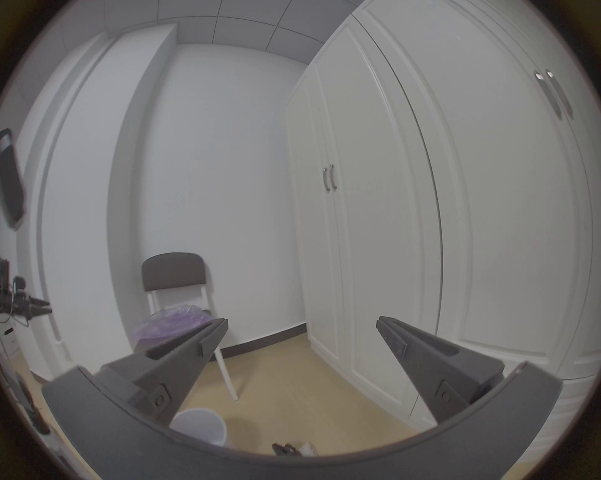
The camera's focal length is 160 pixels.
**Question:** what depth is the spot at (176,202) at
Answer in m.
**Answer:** 0.865 m.

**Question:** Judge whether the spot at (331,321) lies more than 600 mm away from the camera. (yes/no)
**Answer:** Yes.

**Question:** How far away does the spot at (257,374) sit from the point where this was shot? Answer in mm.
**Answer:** It's roughly 805 mm from the lens.

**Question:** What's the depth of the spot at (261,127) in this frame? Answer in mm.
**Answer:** I'd say 1140 mm.

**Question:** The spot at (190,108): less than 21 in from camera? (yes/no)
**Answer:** No.

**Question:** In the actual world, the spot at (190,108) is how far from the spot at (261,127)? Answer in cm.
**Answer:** Around 60.1 cm, point to point.

